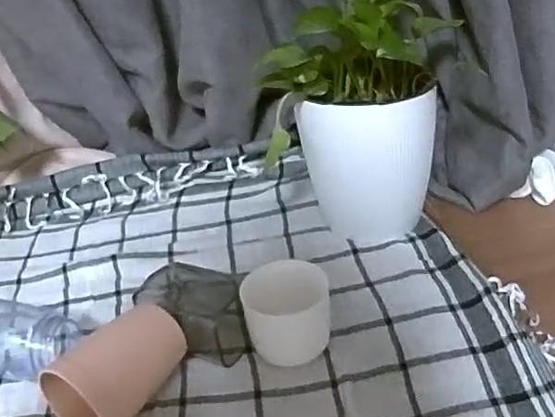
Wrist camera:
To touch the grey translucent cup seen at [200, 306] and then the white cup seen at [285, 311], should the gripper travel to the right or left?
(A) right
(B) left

(A)

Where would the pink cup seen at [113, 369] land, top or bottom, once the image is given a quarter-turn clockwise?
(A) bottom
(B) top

(B)

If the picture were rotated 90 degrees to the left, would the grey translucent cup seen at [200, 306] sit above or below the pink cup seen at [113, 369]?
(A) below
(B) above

(B)

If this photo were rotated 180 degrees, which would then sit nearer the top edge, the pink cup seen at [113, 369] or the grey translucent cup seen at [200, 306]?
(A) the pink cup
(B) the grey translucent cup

(A)

